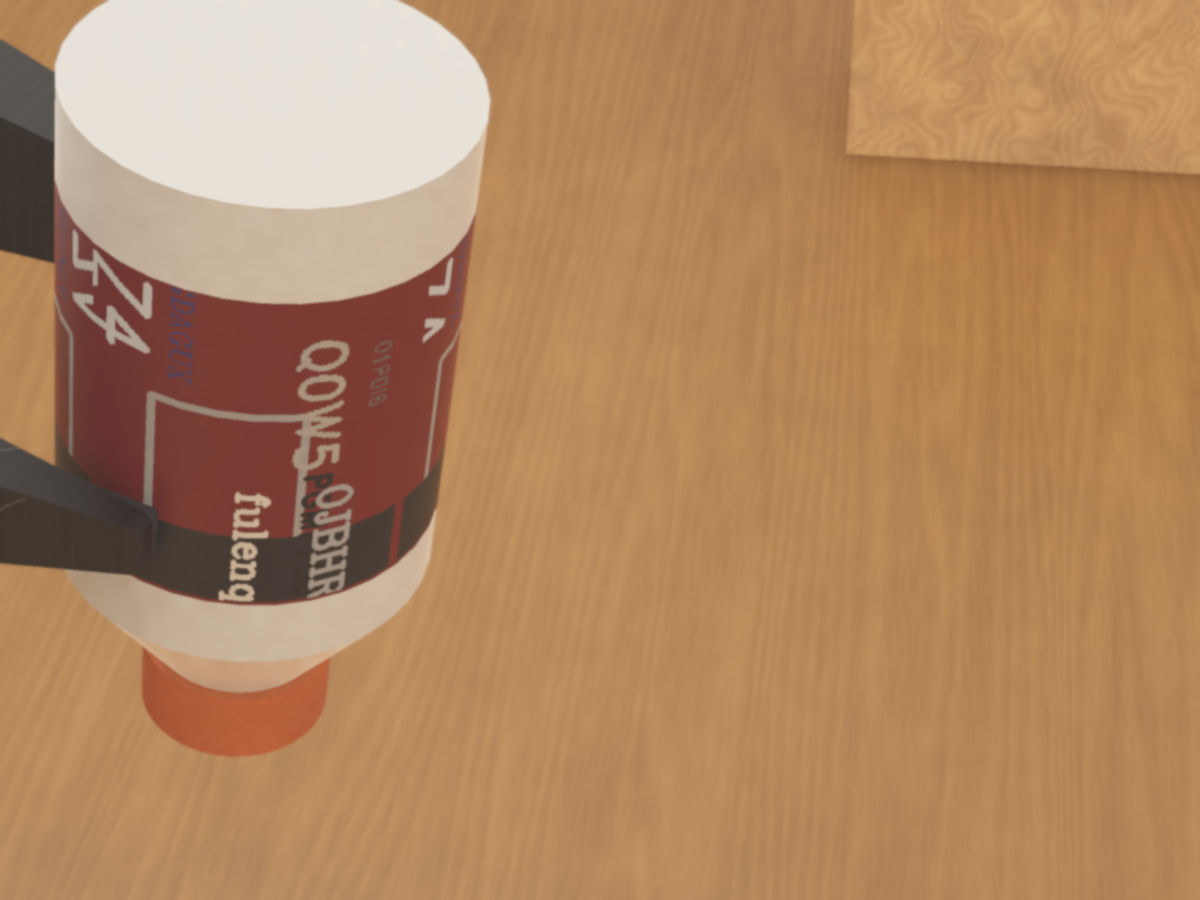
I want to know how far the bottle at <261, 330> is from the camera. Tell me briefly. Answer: The depth is 325 millimeters.
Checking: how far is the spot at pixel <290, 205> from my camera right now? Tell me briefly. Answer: The depth is 314 millimeters.
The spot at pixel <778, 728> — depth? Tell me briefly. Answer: It's roughly 1422 millimeters from the lens.
